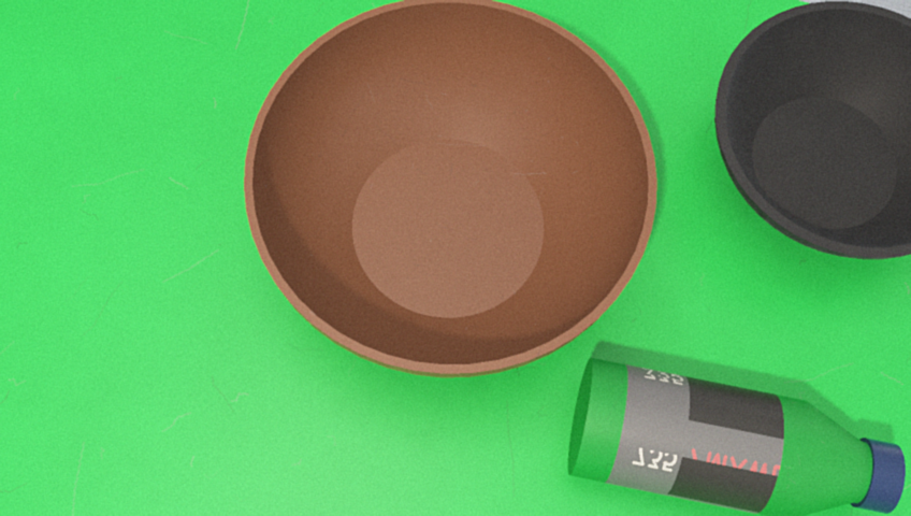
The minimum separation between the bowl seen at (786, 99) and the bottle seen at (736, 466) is 7 centimetres.
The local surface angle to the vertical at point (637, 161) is 8°.
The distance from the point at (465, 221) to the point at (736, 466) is 17 centimetres.
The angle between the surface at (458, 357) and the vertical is 35°.
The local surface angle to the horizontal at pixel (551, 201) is 39°.
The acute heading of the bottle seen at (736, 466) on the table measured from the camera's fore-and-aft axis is 83°.
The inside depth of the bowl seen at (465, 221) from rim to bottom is 6 centimetres.
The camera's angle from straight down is 20°.
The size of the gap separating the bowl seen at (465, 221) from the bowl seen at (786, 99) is 4 centimetres.
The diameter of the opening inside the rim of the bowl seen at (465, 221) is 17 centimetres.
